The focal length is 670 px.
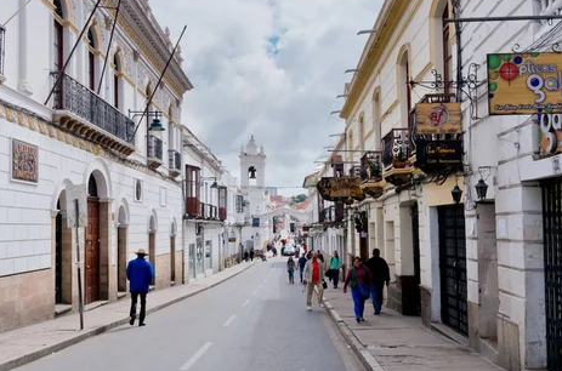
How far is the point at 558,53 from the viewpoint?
6.23 metres

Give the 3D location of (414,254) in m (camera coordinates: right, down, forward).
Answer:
(3.31, 1.70, 16.74)

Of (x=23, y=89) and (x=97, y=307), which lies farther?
(x=97, y=307)

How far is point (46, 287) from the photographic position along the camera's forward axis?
14.6 metres

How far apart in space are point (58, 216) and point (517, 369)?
11.6 meters

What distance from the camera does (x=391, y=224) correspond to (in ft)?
62.3

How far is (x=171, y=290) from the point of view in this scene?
26534 mm

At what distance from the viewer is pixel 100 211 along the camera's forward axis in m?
19.5

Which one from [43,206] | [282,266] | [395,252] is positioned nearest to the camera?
[43,206]

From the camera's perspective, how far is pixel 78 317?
1555 centimetres

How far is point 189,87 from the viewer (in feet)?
108

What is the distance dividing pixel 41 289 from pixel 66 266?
6.12ft

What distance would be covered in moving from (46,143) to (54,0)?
362cm

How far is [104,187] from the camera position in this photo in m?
19.3

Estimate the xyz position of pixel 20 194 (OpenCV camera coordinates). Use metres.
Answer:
(-5.23, 0.18, 13.27)

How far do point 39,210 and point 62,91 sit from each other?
2986 mm

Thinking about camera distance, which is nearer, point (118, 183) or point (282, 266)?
point (118, 183)

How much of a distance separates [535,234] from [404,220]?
8.74 metres

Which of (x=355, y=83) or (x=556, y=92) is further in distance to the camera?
(x=355, y=83)

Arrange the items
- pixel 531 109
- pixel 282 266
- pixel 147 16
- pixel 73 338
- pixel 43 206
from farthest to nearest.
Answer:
1. pixel 282 266
2. pixel 147 16
3. pixel 43 206
4. pixel 73 338
5. pixel 531 109

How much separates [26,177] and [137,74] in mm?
10923

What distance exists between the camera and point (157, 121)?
20.0m

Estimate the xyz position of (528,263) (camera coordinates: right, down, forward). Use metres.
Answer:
(2.94, 0.93, 8.04)
